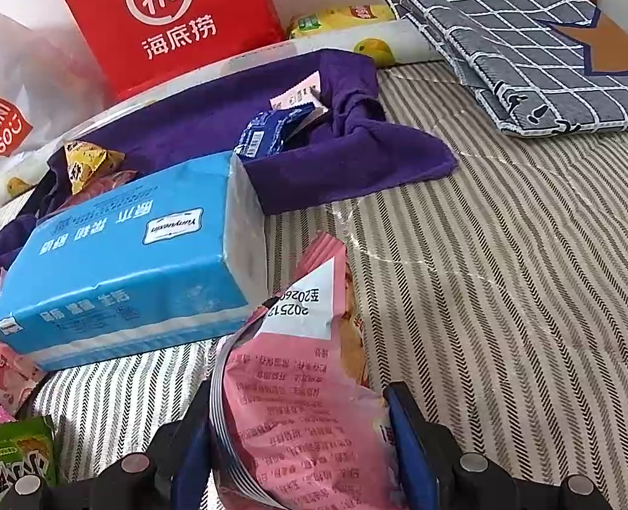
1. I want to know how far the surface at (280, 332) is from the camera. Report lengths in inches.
3.9 inches
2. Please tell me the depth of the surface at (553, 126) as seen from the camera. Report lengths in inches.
8.5 inches
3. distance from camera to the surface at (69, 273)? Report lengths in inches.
6.1 inches
